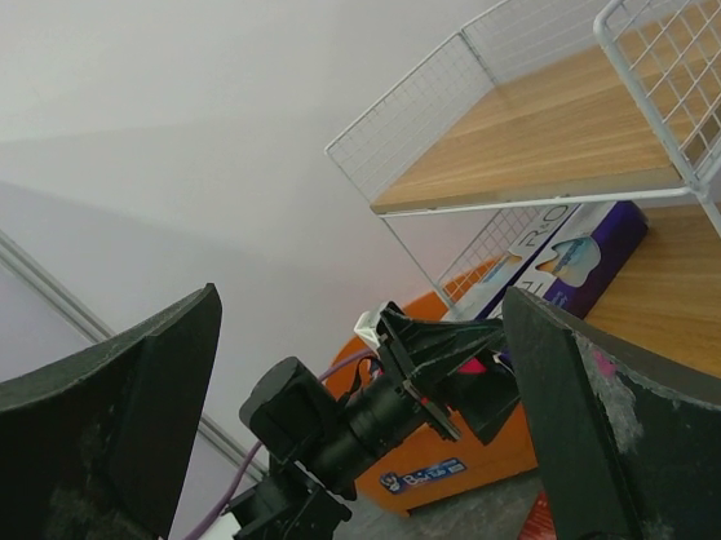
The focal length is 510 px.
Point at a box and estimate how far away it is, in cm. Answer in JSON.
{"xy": [580, 261], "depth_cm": 41.5}
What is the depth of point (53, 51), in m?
0.74
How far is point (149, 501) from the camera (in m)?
0.10
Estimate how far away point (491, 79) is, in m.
0.52
